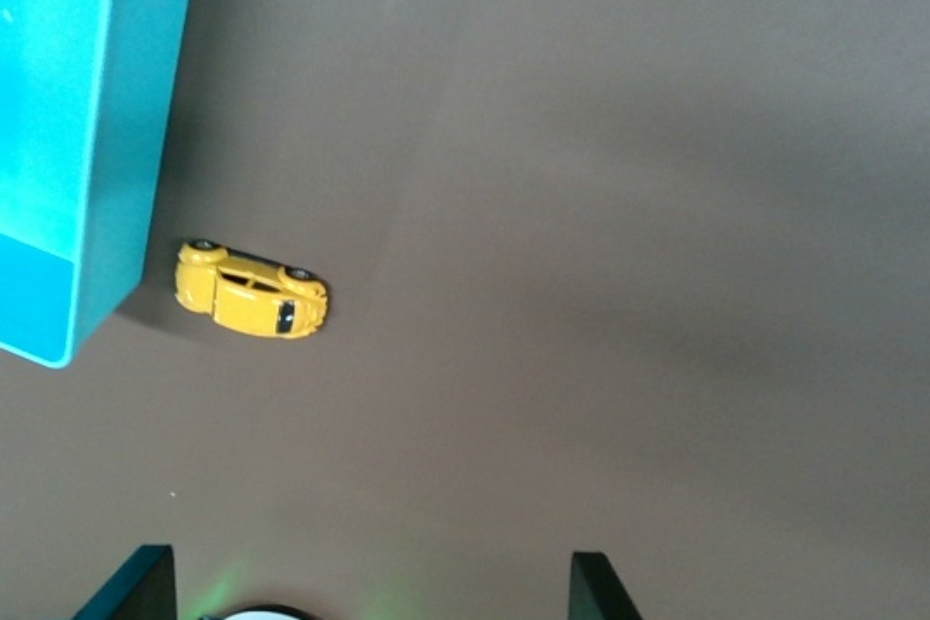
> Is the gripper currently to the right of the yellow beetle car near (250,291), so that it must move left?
yep
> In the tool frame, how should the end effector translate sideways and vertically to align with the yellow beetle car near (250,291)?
Go 0.098 m left and 0.066 m up.
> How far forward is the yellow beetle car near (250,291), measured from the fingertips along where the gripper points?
About 0.279 m along the axis.
